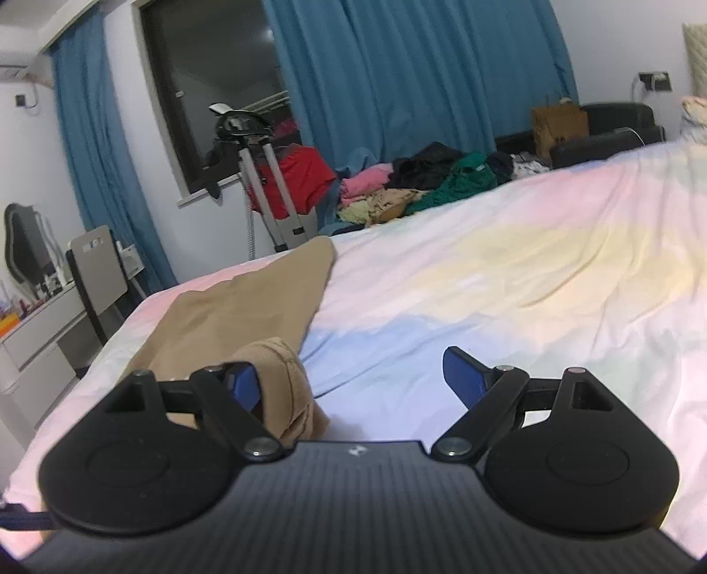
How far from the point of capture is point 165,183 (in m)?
1.636

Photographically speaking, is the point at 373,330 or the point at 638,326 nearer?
the point at 638,326

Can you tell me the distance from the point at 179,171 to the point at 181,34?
0.892 meters

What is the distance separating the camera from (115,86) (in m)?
1.355

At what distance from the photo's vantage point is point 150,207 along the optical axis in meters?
1.682

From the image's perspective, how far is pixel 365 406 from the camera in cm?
25.1

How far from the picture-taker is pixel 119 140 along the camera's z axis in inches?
57.31

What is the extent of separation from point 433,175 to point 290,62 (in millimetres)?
868

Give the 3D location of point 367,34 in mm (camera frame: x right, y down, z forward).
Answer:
(44, -1145, 1255)

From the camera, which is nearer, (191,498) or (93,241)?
(191,498)

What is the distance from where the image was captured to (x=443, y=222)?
21.00 inches

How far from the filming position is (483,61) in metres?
1.289

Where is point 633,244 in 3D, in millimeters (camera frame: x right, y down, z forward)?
(347, -38, 306)

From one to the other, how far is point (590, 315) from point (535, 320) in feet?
0.182

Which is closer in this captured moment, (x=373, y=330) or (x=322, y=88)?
(x=373, y=330)

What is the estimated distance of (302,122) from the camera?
55.27 inches

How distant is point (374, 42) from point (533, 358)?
1578 mm
